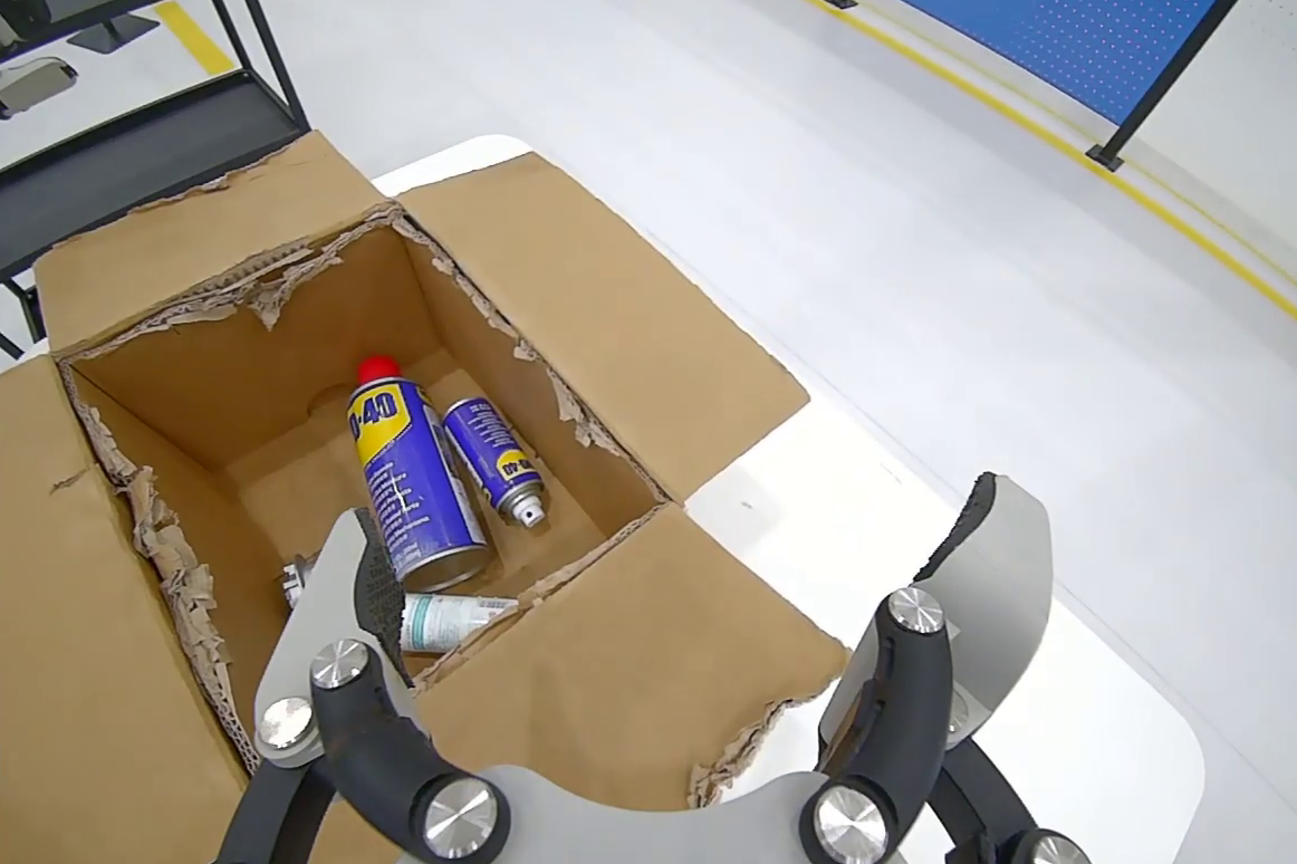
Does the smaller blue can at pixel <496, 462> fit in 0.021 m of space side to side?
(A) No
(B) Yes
A
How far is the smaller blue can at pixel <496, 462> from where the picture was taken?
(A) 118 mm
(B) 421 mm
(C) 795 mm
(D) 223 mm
B
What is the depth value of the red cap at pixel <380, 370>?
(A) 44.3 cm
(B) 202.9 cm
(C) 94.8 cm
A
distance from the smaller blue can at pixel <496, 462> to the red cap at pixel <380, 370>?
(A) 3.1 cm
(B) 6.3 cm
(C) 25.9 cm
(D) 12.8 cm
D
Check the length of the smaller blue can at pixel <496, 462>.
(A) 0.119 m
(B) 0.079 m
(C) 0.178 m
A
